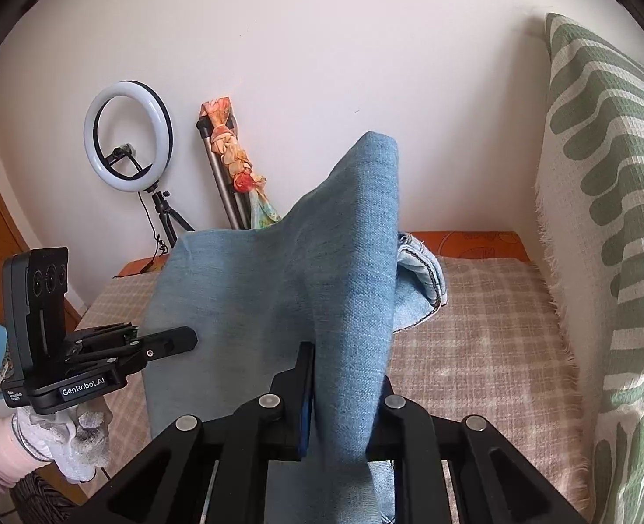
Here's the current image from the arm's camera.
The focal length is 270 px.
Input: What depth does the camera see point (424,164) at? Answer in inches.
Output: About 16.1 inches.
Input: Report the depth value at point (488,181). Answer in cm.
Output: Looks like 38.9 centimeters.
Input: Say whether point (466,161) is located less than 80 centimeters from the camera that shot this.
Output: yep
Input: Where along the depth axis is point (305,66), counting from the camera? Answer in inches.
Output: About 13.5 inches from the camera.
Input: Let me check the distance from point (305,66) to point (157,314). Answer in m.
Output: Close to 0.397 meters.
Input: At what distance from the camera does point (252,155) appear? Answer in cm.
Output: The camera is 47.2 centimeters from point (252,155).
